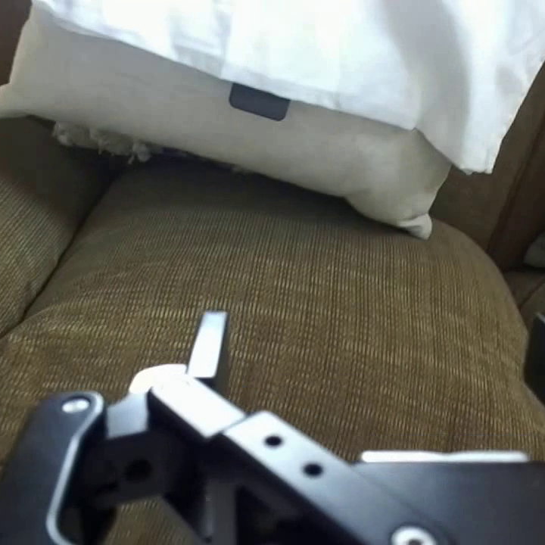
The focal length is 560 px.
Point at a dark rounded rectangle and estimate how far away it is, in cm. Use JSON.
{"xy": [260, 102], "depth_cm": 42.6}
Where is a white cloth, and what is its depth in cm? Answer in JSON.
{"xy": [328, 45], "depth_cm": 43.3}
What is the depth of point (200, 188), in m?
0.605
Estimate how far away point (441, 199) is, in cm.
76.9
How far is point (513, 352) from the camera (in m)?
0.542
